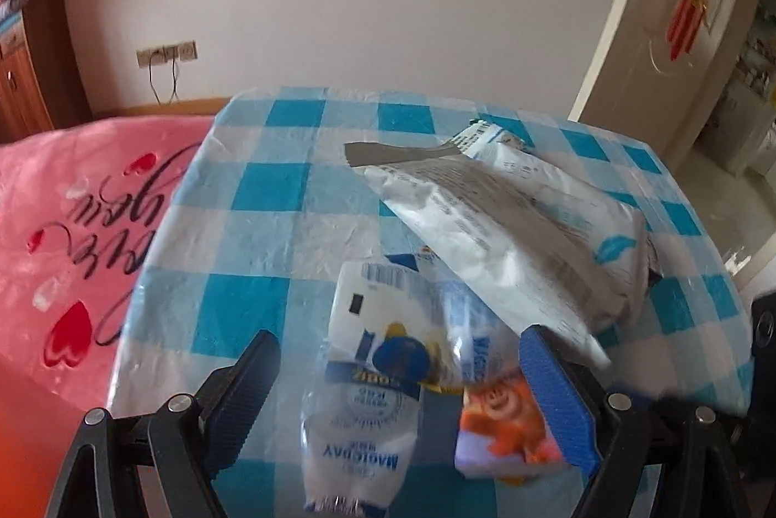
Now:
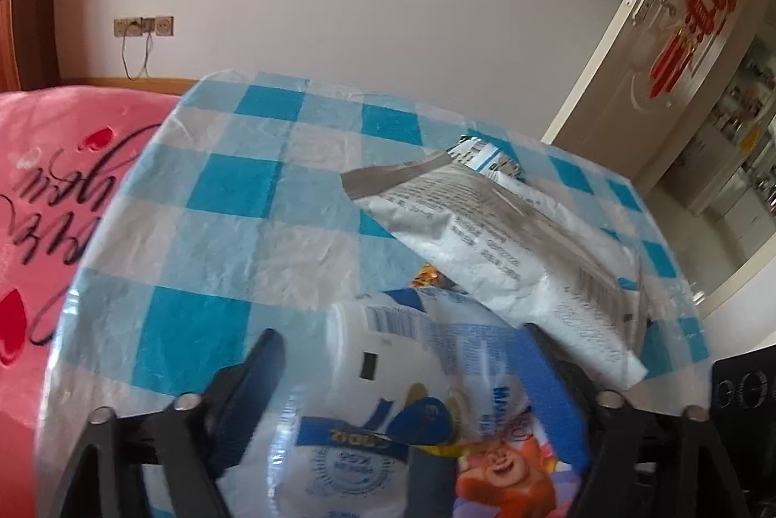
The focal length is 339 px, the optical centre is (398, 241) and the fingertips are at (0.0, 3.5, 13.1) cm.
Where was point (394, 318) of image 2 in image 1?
[384, 271]
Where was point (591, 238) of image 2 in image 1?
[587, 199]
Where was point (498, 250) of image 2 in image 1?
[471, 221]
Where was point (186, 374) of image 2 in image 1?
[238, 339]
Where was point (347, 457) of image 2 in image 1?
[365, 392]
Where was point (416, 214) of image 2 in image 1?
[404, 183]
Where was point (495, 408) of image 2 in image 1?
[475, 355]
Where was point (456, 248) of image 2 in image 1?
[435, 216]
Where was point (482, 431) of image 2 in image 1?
[463, 373]
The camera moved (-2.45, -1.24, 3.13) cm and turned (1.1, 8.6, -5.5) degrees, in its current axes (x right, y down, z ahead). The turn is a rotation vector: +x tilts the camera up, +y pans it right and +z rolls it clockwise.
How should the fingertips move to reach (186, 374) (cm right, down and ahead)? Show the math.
In image 1: (238, 339)
Lens distortion: too large to triangulate
Depth: about 12.6 cm
Right of the camera: about -9.8 cm
Down from the camera: about 6.2 cm
Offset = (right, down, depth) - fingertips = (-9.8, 6.2, 12.6) - (0.0, 3.5, 13.1) = (-9.8, 2.7, -0.5) cm
Is that point where the fingertips would close? no
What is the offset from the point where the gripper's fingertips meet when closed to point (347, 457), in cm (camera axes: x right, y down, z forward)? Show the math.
In image 1: (365, 392)
Lens distortion: too large to triangulate
Depth: about 11.1 cm
Right of the camera: about -2.0 cm
Down from the camera: about 8.4 cm
Offset = (right, down, depth) - fingertips = (-2.0, 8.4, 11.1) - (0.0, 3.5, 13.1) = (-2.0, 4.9, -2.0) cm
Is that point where the fingertips would close? no
